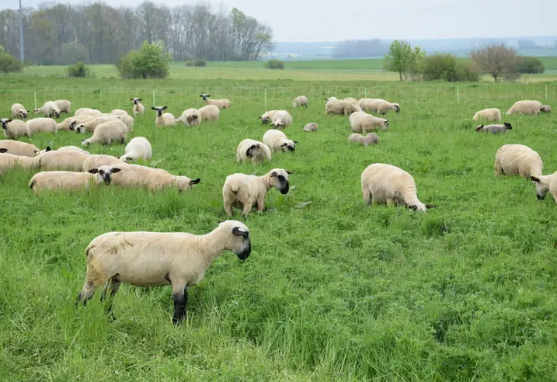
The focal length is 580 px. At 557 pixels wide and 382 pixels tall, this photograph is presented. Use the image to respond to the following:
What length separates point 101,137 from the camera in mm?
19360

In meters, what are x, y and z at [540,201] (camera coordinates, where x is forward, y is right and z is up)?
(12.02, 5.39, -0.22)

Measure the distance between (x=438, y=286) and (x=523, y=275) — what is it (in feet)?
4.38

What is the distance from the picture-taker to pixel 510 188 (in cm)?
1314

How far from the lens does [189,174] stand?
15.1 m

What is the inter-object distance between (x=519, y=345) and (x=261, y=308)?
9.84ft

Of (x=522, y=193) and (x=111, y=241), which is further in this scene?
(x=522, y=193)

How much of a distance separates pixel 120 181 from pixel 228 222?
20.9 feet

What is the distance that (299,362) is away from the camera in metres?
6.35

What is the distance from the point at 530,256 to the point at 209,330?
515cm

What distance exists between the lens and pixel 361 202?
1234cm

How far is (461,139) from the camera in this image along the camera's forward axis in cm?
1958

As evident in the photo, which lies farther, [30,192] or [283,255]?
[30,192]

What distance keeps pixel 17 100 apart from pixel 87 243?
28020 mm

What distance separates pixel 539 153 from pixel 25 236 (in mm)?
13923

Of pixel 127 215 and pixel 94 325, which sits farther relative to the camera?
pixel 127 215

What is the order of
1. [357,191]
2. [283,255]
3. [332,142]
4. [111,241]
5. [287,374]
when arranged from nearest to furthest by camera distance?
[287,374], [111,241], [283,255], [357,191], [332,142]

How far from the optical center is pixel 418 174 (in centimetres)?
1498

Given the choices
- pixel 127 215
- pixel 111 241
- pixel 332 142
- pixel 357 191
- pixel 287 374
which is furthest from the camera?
pixel 332 142

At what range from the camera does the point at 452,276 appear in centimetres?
809

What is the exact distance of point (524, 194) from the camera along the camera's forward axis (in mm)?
12711

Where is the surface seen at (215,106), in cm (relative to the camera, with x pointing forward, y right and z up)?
(2650, -286, 382)

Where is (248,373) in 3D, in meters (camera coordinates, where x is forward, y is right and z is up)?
(5.98, -0.30, -1.87)
